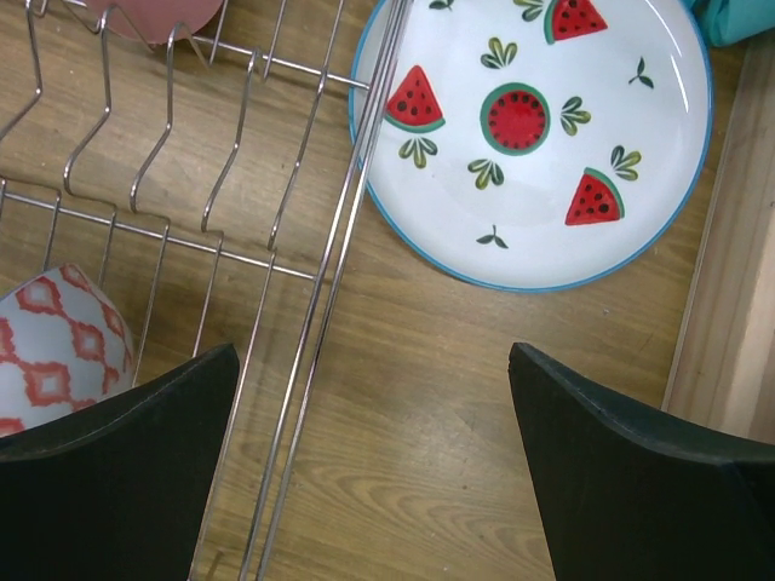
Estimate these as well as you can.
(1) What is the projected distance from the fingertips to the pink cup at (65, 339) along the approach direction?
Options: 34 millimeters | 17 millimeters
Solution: 17 millimeters
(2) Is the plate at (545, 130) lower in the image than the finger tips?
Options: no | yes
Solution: no
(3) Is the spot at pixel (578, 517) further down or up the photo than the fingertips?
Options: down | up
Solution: down
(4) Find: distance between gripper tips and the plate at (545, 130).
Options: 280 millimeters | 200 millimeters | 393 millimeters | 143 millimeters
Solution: 200 millimeters
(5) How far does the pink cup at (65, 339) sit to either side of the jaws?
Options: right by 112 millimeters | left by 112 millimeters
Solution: left by 112 millimeters
